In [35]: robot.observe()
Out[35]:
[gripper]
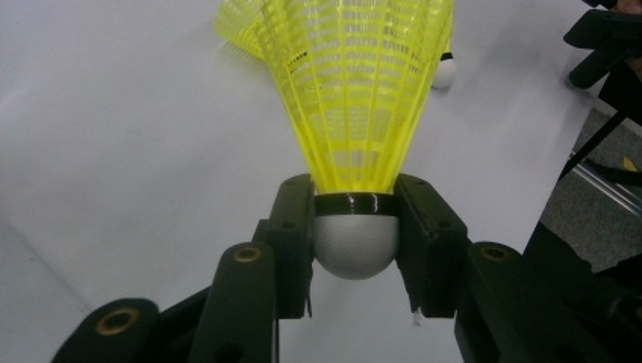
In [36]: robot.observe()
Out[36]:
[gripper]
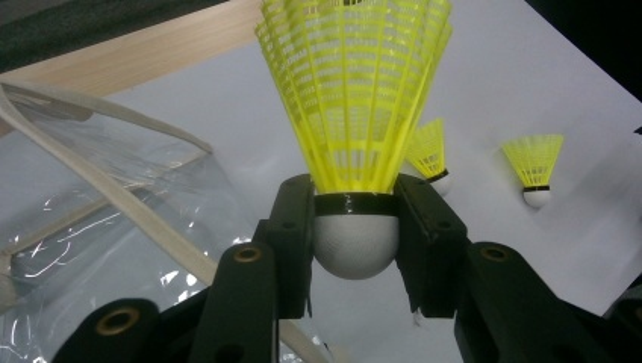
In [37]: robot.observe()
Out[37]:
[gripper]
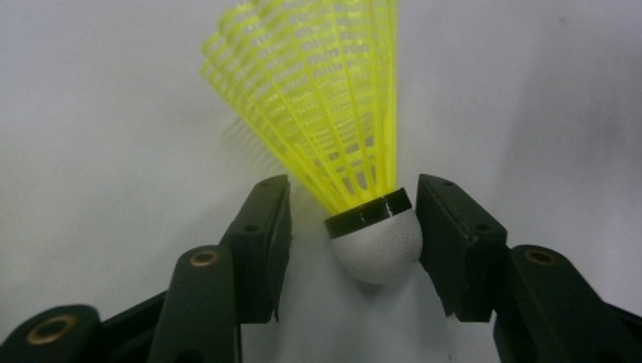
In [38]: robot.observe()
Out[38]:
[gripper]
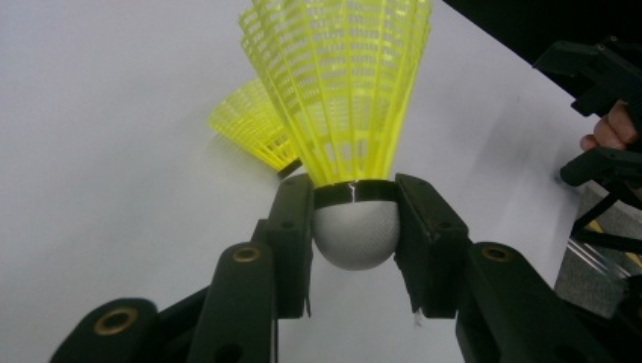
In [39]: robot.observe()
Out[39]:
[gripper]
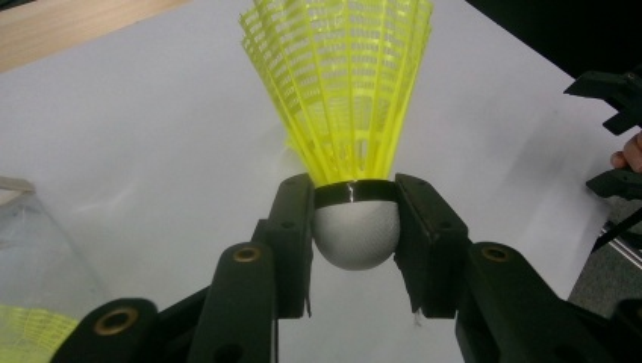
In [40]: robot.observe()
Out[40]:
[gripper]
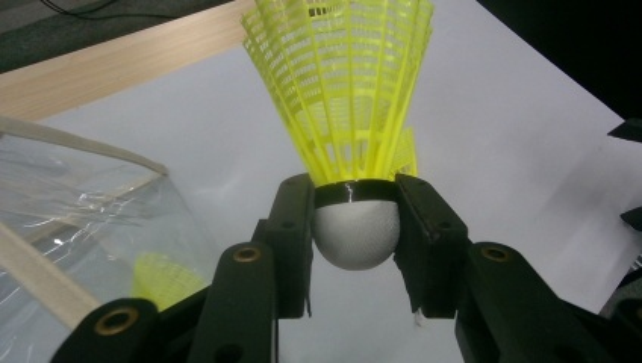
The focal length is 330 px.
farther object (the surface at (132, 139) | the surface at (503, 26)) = The surface at (503, 26).
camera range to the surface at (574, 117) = 47 cm.
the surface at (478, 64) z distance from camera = 48 cm.
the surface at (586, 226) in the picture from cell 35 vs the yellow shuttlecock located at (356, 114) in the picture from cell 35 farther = The surface at (586, 226) in the picture from cell 35.
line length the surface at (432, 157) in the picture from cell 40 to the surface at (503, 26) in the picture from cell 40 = 31 cm.
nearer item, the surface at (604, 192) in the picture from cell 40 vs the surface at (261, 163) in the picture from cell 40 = The surface at (261, 163) in the picture from cell 40.
